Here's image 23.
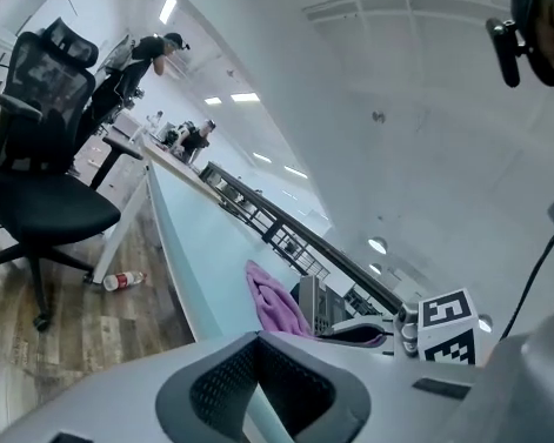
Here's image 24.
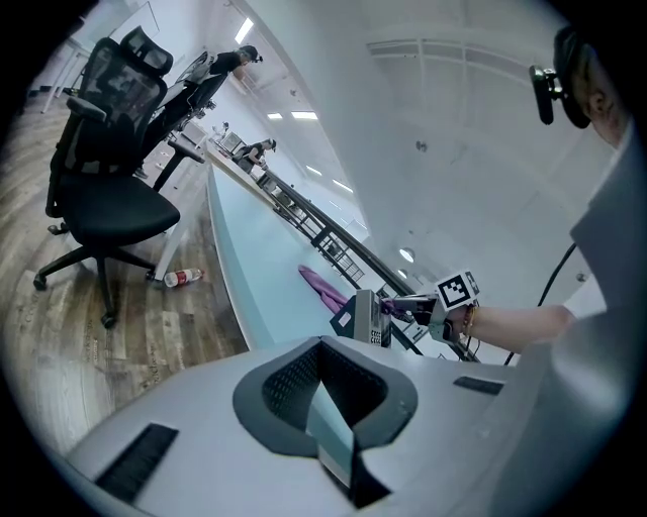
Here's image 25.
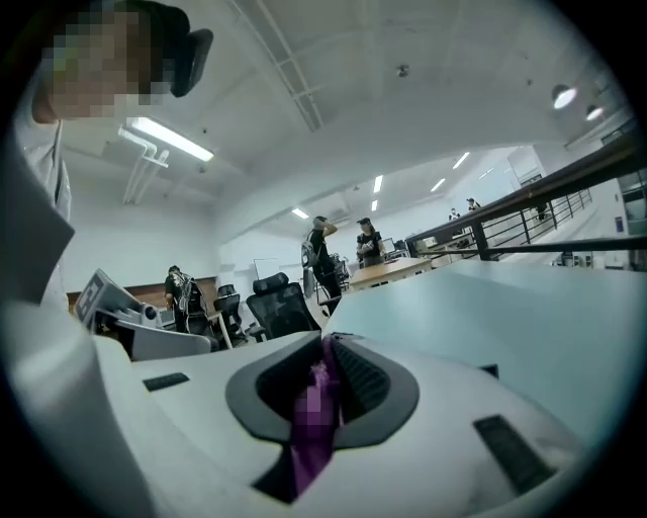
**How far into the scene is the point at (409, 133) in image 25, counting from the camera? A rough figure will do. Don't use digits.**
seventy-eight inches

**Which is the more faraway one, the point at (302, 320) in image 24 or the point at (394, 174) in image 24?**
the point at (394, 174) in image 24

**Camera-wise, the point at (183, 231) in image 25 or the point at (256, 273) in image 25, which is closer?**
the point at (183, 231) in image 25

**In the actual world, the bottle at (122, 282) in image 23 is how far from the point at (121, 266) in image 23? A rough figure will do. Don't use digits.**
ten inches

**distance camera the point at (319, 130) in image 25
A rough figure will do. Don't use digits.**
ninety-three inches

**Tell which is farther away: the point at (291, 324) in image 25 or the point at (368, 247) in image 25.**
the point at (368, 247) in image 25

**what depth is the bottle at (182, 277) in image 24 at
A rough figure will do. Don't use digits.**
thirty-one inches

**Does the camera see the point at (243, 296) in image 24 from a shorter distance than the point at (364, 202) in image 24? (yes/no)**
yes

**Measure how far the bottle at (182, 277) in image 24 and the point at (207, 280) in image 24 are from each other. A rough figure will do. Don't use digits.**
eleven inches

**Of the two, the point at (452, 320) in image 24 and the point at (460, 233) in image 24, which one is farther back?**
the point at (460, 233) in image 24

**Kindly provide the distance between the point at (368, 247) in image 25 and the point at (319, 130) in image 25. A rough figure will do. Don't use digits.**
ninety-three inches

